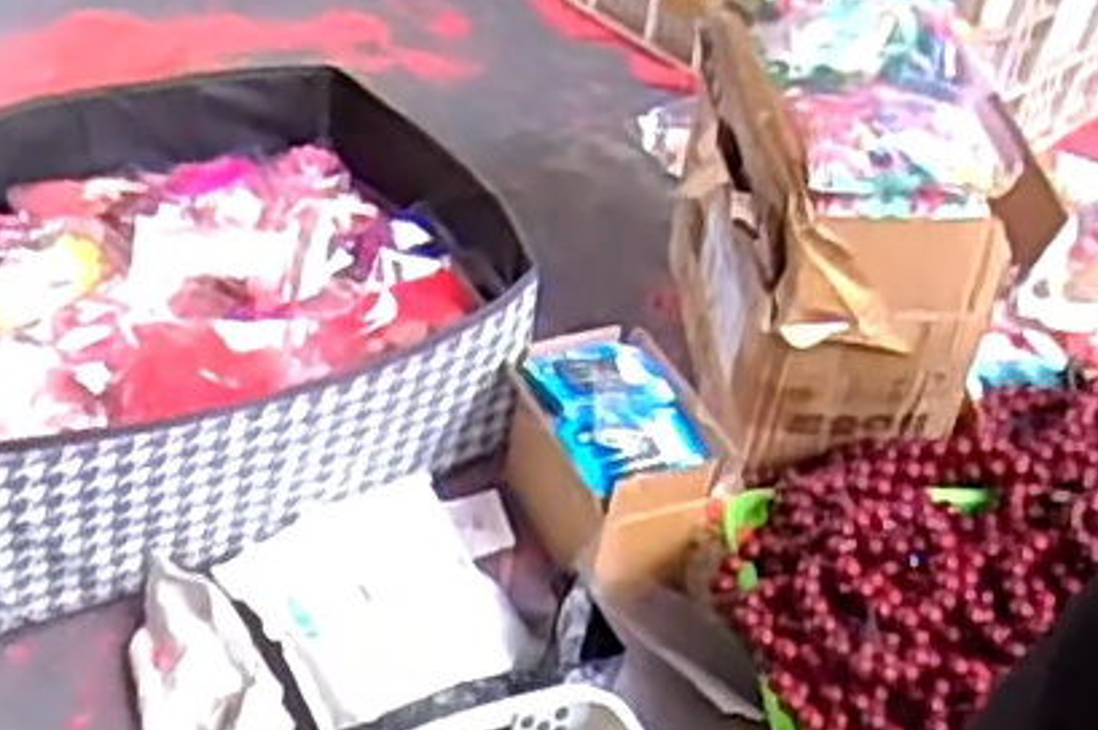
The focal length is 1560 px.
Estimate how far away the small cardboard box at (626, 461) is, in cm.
104.6
